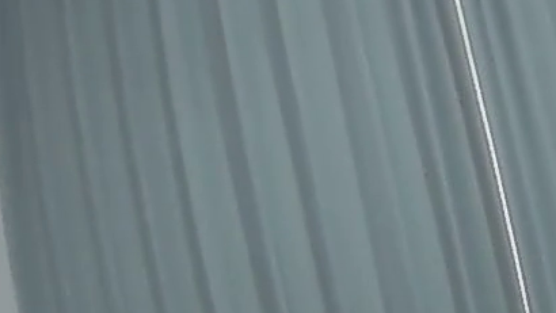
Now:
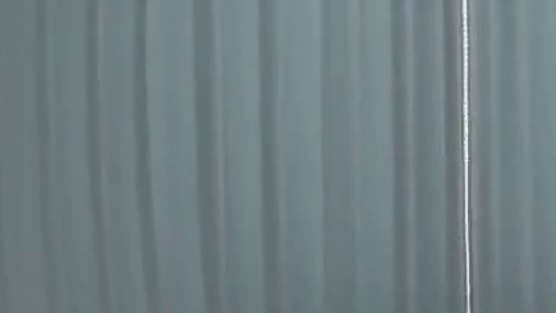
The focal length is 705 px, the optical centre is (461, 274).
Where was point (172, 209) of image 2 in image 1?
out of view
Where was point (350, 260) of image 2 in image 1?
out of view
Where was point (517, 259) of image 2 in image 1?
out of view
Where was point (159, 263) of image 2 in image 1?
out of view
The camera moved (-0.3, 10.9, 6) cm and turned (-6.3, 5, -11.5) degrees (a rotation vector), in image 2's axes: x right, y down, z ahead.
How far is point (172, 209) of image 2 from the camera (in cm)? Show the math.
Match in image 1: out of view, so can't triangulate
Estimated depth ≈ 196.1 cm
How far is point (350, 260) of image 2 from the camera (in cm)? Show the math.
Match in image 1: out of view, so can't triangulate
Estimated depth ≈ 198.7 cm
